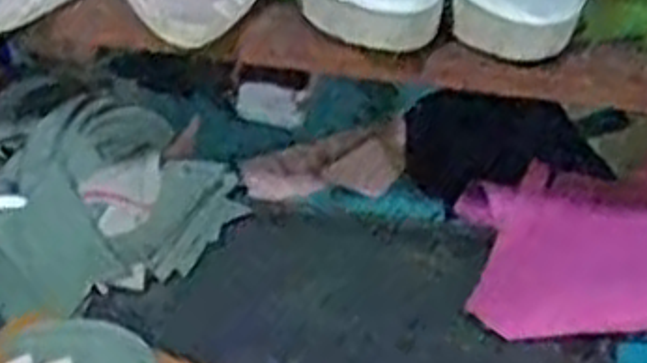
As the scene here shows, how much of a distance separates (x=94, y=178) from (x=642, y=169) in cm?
43.1

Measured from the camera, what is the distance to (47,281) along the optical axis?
3.088 feet

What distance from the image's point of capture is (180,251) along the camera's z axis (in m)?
1.009

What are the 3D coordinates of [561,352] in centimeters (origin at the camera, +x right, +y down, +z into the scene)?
(16.8, 12.0, 93.8)

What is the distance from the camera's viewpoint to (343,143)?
1140 mm

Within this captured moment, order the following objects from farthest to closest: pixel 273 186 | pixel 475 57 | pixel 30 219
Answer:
pixel 273 186 → pixel 30 219 → pixel 475 57

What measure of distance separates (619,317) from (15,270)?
0.433m

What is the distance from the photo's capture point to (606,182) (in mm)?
1065

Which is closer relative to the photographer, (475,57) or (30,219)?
(475,57)

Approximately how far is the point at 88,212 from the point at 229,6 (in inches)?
10.98

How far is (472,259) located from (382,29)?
317mm

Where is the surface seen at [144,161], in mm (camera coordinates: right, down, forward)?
(-139, -15, 1020)

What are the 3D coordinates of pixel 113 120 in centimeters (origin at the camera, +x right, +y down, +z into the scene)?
(-16.5, -4.8, 102.6)

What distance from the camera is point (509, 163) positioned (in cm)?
111.4

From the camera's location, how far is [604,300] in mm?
946

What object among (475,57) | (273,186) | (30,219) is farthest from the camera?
(273,186)

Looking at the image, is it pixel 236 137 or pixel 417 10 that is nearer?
pixel 417 10

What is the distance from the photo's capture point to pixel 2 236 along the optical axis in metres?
0.963

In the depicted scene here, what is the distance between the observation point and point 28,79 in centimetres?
105.0

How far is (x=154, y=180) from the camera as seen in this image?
3.332 ft

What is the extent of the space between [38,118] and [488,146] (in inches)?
14.69

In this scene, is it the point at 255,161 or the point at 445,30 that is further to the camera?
the point at 255,161

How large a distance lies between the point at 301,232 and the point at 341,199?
0.047 metres
